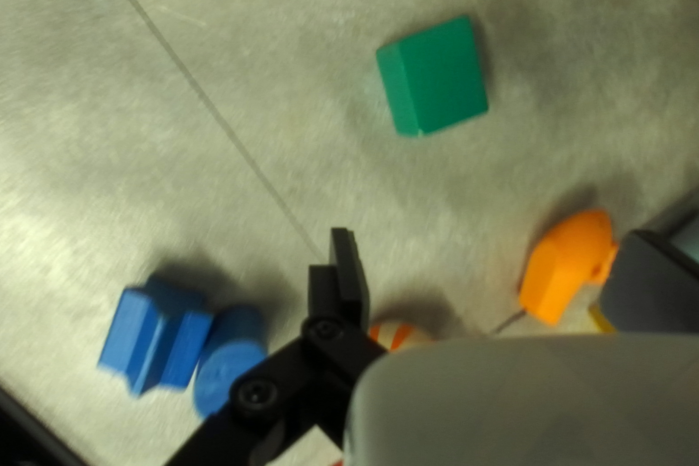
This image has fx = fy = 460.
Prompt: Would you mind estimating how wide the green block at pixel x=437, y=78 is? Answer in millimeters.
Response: Maybe 40 millimeters.

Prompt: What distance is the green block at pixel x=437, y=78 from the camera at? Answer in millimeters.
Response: Maybe 188 millimeters.

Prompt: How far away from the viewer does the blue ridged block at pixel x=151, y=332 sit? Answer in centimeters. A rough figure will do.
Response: It's roughly 20 centimeters from the lens.

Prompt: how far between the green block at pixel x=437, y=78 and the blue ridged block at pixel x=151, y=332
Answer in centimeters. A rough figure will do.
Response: Roughly 16 centimeters.

